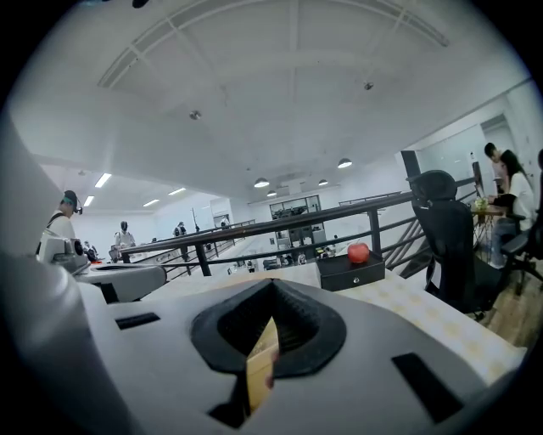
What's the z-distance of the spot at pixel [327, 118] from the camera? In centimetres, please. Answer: The spot at pixel [327, 118] sits 299 centimetres from the camera.
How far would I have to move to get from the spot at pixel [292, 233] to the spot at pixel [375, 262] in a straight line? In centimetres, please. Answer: The straight-line distance between the spot at pixel [292, 233] and the spot at pixel [375, 262] is 751 centimetres.
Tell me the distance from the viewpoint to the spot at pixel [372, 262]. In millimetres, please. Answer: The distance between the lens and the spot at pixel [372, 262] is 385 millimetres.
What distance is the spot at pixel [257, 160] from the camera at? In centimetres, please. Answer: The distance between the lens and the spot at pixel [257, 160] is 458 centimetres.
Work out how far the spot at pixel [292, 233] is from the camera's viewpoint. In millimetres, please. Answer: From where the picture was taken, the spot at pixel [292, 233] is about 7779 millimetres away.
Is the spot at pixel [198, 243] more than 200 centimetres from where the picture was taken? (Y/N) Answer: N
